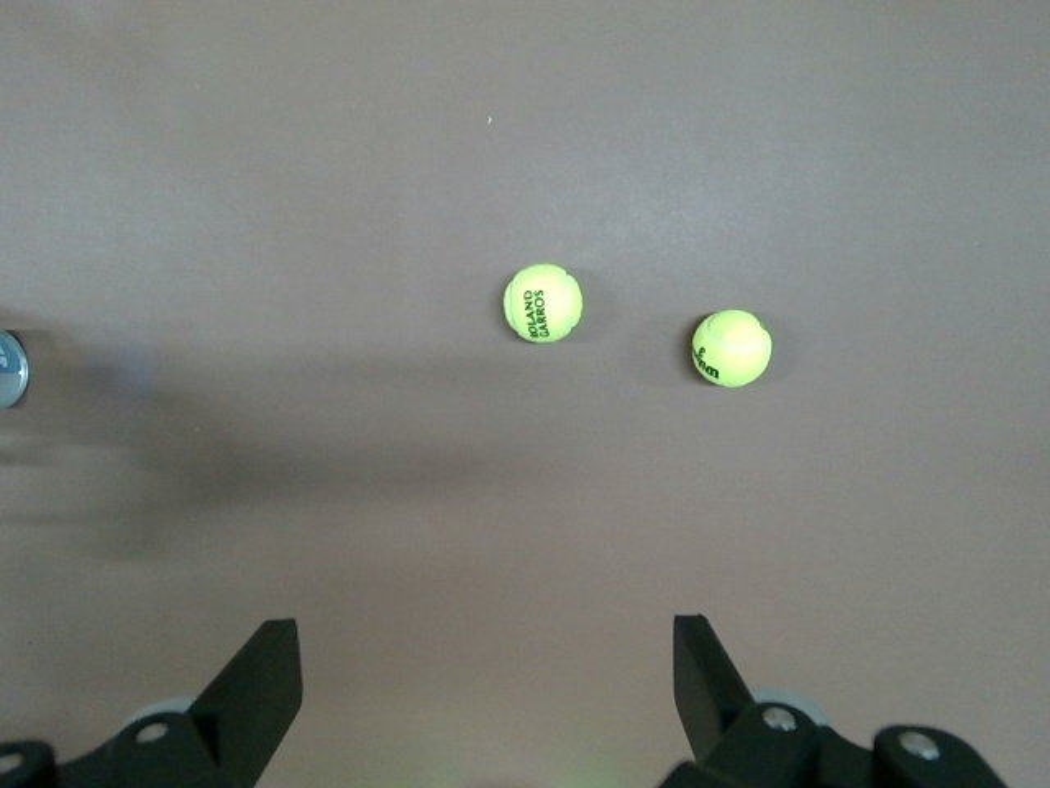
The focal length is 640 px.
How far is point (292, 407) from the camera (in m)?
0.62
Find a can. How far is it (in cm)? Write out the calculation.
Location: (12, 353)
Edge pixels: (14, 335), (14, 404)
Apparent size = 404 - 335 = 69 px
Physical size ≈ 6.9 cm
Depth = focal length × physical size / apparent size = 640 × 6.9 / 69 = 64.0 cm
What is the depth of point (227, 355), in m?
0.61
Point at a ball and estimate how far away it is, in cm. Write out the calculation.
Location: (542, 296)
Edge pixels: (543, 263), (543, 342)
Apparent size = 342 - 263 = 79 px
Physical size ≈ 6.7 cm
Depth = focal length × physical size / apparent size = 640 × 6.7 / 79 = 54.3 cm
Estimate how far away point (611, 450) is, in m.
0.62
